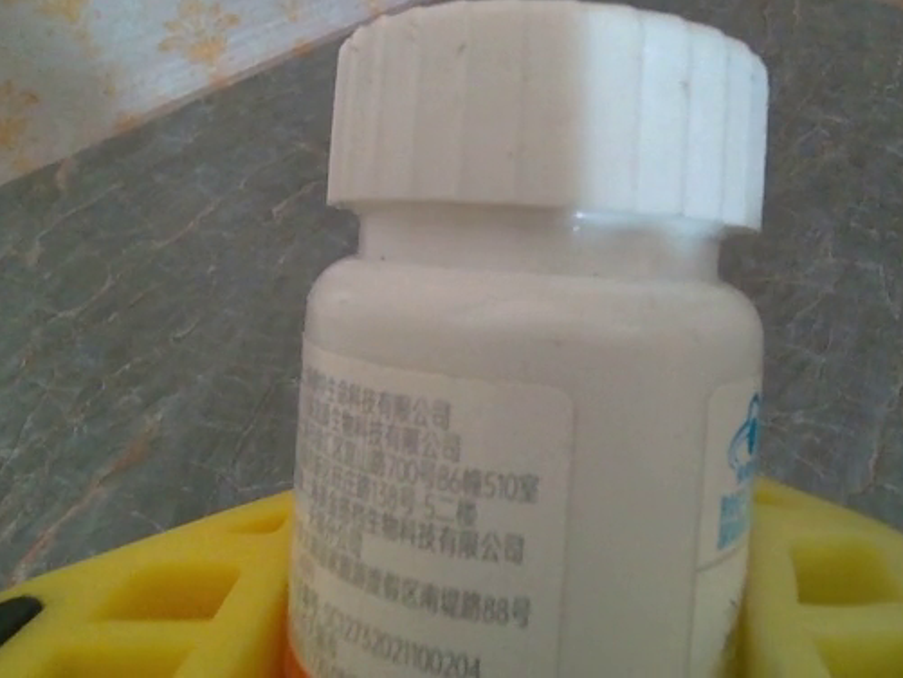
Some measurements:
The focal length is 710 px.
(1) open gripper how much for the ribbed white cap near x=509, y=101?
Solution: My estimate is 0.6 in.
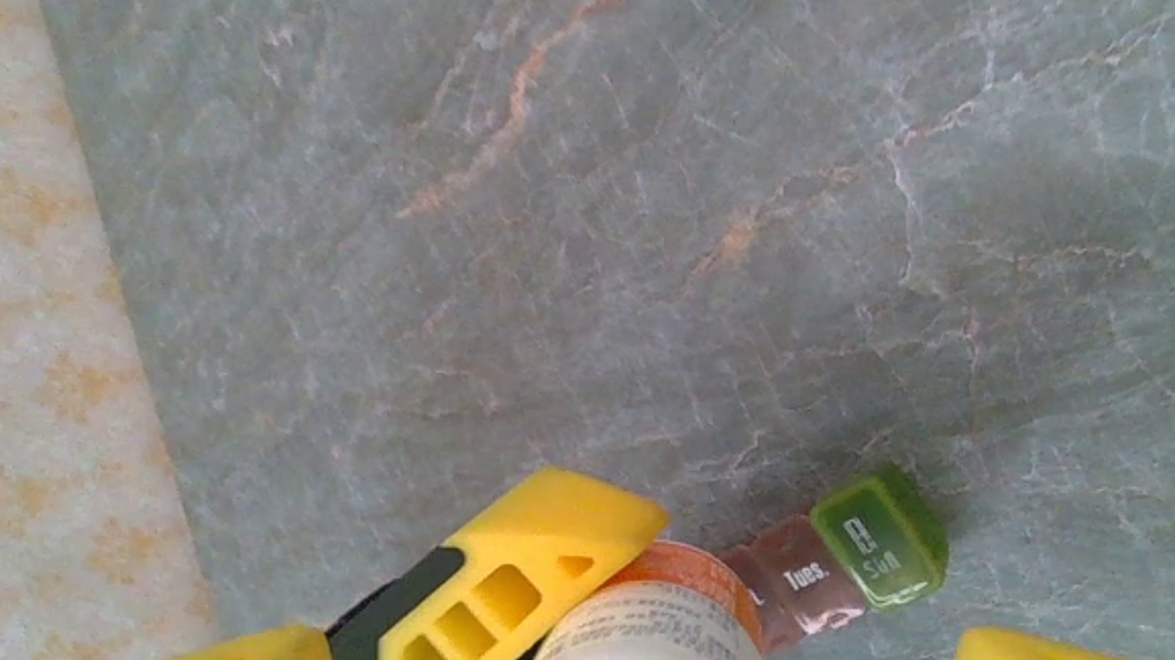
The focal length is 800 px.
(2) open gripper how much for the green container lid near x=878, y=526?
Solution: My estimate is 1.3 in.
